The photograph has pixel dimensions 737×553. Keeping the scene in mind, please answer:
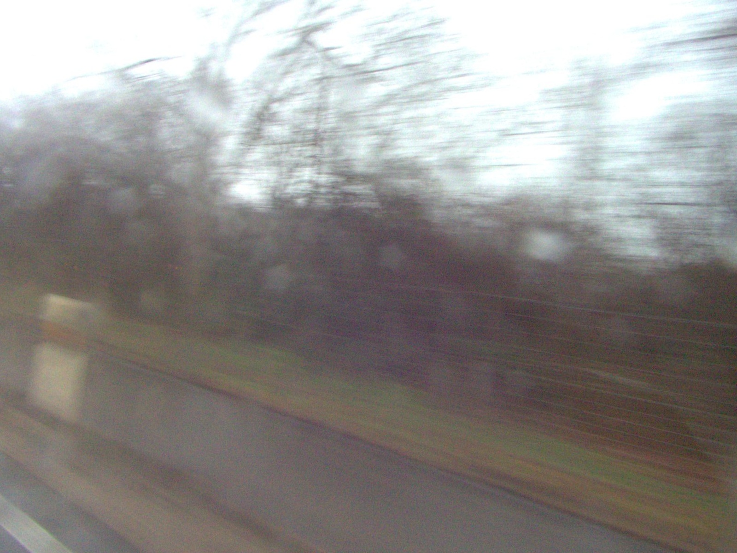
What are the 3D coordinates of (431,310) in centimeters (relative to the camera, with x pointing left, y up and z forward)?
(-109, -57, 784)

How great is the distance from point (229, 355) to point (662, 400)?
7216mm

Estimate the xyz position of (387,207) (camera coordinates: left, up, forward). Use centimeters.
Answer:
(-34, 119, 827)

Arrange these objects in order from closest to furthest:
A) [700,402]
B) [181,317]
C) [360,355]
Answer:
[700,402], [360,355], [181,317]

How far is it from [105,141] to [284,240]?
226 inches

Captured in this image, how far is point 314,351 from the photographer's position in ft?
30.0

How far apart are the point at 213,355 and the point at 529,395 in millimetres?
5926

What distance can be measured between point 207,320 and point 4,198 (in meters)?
11.9

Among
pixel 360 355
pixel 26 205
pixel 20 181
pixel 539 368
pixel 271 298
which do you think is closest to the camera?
pixel 539 368

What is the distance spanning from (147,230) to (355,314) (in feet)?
25.9

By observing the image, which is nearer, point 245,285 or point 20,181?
point 245,285

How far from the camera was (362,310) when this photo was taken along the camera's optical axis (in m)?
9.94

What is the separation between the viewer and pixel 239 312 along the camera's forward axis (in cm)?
1053

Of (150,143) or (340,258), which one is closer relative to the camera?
(340,258)

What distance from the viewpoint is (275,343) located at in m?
9.80

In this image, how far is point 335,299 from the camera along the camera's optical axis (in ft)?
30.7

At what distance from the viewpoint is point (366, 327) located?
916 cm

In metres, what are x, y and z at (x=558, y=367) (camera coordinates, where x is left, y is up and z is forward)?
(-3.29, -1.52, 7.86)

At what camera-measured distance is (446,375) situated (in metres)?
8.41

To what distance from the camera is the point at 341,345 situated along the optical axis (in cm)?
930

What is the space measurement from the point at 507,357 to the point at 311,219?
4.76 m

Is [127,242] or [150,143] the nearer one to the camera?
[150,143]

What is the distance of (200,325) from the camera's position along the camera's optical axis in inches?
399
